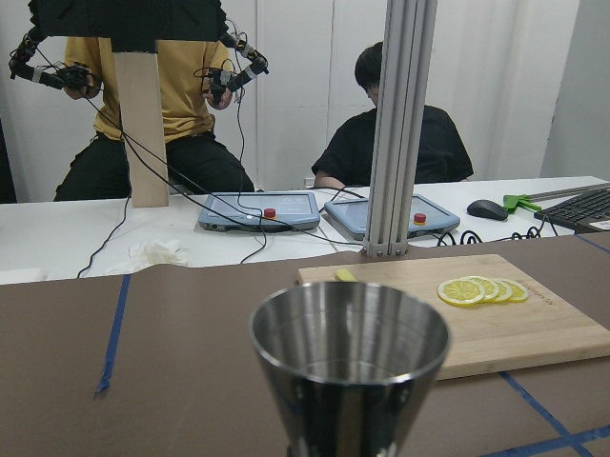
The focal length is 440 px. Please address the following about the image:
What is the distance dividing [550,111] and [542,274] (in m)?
1.909

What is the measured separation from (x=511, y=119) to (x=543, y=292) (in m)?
2.129

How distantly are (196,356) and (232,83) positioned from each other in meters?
0.928

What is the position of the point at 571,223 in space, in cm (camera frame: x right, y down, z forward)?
(68.8, -2.0, 114.5)

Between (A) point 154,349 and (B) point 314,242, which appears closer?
(A) point 154,349

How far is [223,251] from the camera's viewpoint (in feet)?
3.144

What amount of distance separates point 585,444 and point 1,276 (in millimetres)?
913

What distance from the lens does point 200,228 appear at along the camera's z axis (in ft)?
3.538

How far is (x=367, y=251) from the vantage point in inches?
27.70

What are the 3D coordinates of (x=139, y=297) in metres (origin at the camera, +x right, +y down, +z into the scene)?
(-0.218, 0.088, 0.583)

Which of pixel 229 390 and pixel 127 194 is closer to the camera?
pixel 229 390

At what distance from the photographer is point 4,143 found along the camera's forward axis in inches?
81.37

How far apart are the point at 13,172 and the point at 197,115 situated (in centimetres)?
123.3

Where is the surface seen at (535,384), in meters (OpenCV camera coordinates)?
(0.235, 0.157, 0.452)

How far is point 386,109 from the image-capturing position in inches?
24.51

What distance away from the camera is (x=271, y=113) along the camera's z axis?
2.488 metres

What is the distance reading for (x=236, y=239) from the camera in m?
1.025

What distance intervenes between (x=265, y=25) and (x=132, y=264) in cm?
185.5

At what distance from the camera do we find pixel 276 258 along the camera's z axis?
3.081 feet

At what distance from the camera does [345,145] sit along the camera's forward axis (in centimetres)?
175.5

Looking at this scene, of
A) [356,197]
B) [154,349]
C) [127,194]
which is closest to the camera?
[154,349]

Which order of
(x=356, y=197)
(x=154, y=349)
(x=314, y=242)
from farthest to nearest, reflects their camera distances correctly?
(x=356, y=197) → (x=314, y=242) → (x=154, y=349)

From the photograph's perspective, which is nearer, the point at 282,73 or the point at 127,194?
the point at 127,194
